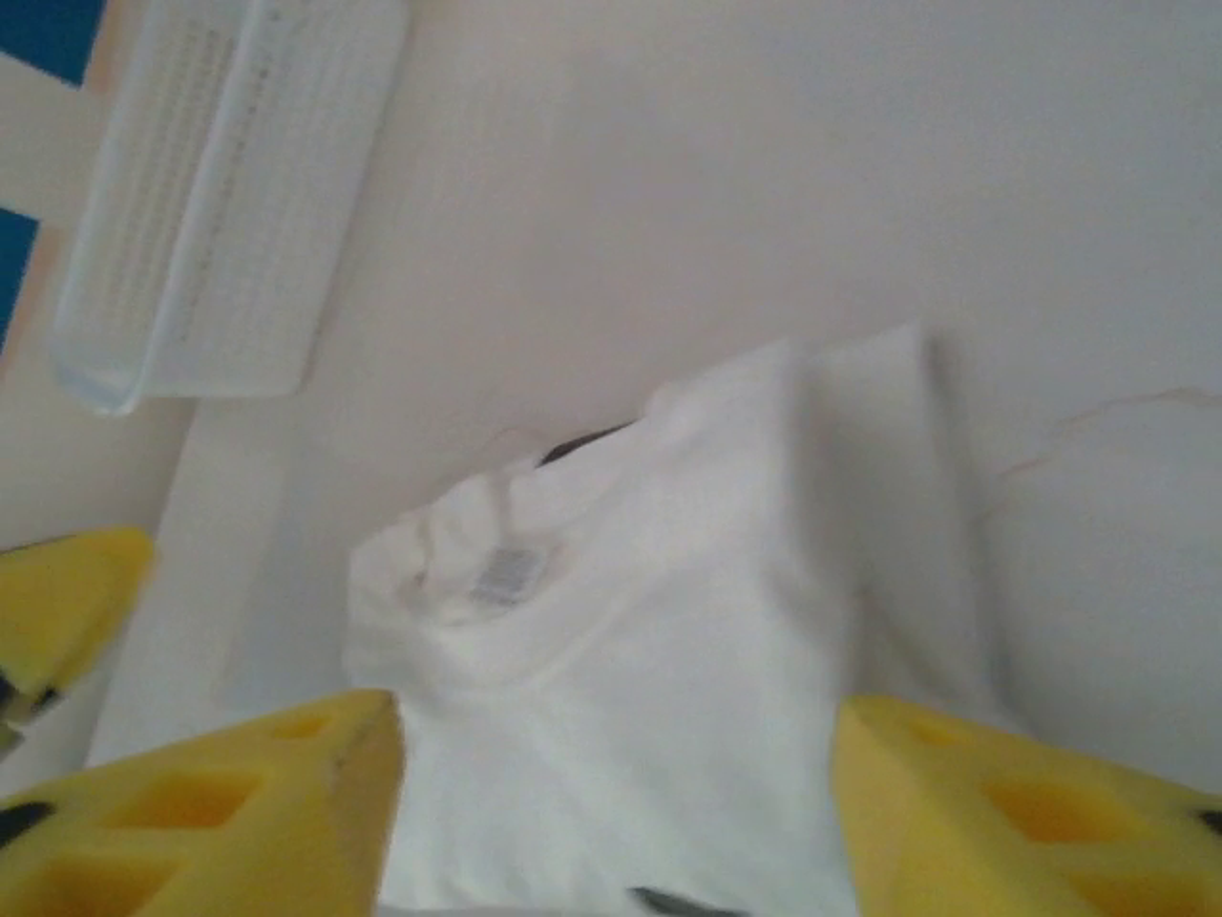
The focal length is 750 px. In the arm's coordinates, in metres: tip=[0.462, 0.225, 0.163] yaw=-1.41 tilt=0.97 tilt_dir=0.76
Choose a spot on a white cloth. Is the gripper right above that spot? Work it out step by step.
White cloth: at (621, 730)
Where the gripper would land: (961, 701)
Offset right in the image ≈ -0.064 m
Offset up in the image ≈ -0.007 m
Image right, in the arm's axes = (cos(yaw), sin(yaw)) = (cos(-1.41), sin(-1.41)) = (0.160, -0.987)
Image up, in the arm's axes = (-sin(yaw), cos(yaw)) = (0.987, 0.160)
Move = offset right × image right + offset up × image up = -0.064 × (0.160, -0.987) + (-0.007) × (0.987, 0.160) = (-0.017, 0.062) m
New position = tip + move = (0.462, 0.225) + (-0.017, 0.062) = (0.445, 0.287) m
Distance to move = √((-0.017)² + 0.062²) = 0.064 m
Lined up (within 0.02 m)? 0.064 ≥ 0.02, so no
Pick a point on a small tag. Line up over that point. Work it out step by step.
Small tag: at (510, 574)
Where the gripper would land: (961, 701)
Offset right in the image ≈ -0.126 m
Offset up in the image ≈ 0.040 m
Image right, in the arm's axes = (cos(yaw), sin(yaw)) = (cos(-1.41), sin(-1.41)) = (0.160, -0.987)
Image up, in the arm's axes = (-sin(yaw), cos(yaw)) = (0.987, 0.160)
Move = offset right × image right + offset up × image up = -0.126 × (0.160, -0.987) + 0.040 × (0.987, 0.160) = (0.019, 0.131) m
New position = tip + move = (0.462, 0.225) + (0.019, 0.131) = (0.481, 0.356) m
Distance to move = √(0.019² + 0.131²) = 0.132 m
Lined up before moving (within 0.02 m)? 0.132 ≥ 0.02, so no
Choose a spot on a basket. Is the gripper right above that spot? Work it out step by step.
Basket: at (252, 100)
Where the gripper would land: (961, 701)
Offset right in the image ≈ -0.309 m
Offset up in the image ≈ 0.312 m
Image right, in the arm's axes = (cos(yaw), sin(yaw)) = (cos(-1.41), sin(-1.41)) = (0.160, -0.987)
Image up, in the arm's axes = (-sin(yaw), cos(yaw)) = (0.987, 0.160)
Move = offset right × image right + offset up × image up = -0.309 × (0.160, -0.987) + 0.312 × (0.987, 0.160) = (0.259, 0.355) m
New position = tip + move = (0.462, 0.225) + (0.259, 0.355) = (0.721, 0.580) m
Distance to move = √(0.259² + 0.355²) = 0.439 m
Lined up (within 0.02 m)? 0.439 ≥ 0.02, so no
